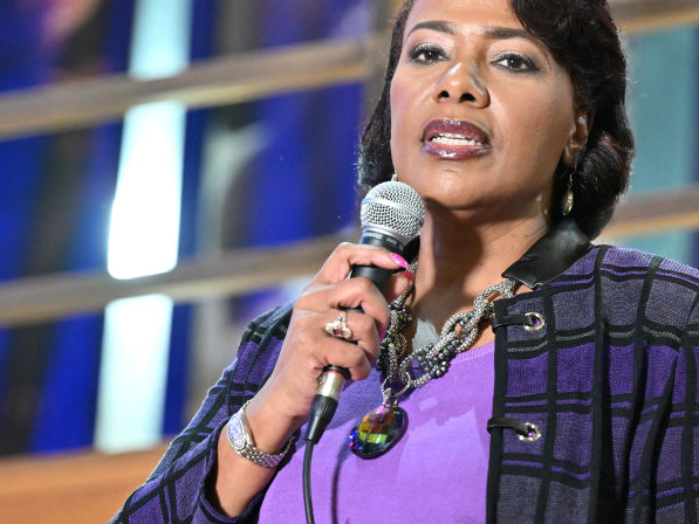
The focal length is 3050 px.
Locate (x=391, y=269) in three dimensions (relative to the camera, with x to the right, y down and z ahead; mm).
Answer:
(39, 7, 2787)

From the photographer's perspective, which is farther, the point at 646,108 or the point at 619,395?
the point at 646,108

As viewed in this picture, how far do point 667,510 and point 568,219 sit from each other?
709 mm

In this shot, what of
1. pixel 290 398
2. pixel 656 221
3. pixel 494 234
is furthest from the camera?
pixel 656 221

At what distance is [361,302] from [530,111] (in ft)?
2.40

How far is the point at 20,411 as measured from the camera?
9584mm

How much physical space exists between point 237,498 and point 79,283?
8.04ft

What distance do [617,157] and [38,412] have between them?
598cm

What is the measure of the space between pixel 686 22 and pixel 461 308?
6.19 ft

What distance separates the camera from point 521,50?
3.50m

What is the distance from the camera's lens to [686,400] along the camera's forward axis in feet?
9.98

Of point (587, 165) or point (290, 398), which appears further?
point (587, 165)

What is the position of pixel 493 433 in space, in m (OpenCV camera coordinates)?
(0.14, 0.17, 3.04)

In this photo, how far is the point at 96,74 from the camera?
9761 millimetres

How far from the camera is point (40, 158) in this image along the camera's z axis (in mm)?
9885

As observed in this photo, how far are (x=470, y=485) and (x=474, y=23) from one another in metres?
0.70

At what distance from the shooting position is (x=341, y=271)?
282 centimetres

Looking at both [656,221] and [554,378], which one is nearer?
[554,378]

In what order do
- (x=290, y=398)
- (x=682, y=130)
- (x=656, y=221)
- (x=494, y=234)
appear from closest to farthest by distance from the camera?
(x=290, y=398)
(x=494, y=234)
(x=656, y=221)
(x=682, y=130)

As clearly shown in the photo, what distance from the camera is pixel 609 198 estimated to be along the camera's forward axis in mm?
3736

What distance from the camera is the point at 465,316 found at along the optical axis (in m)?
3.34

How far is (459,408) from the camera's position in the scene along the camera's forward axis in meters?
3.17

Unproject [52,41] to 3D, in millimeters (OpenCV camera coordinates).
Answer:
(-970, -720, 9950)
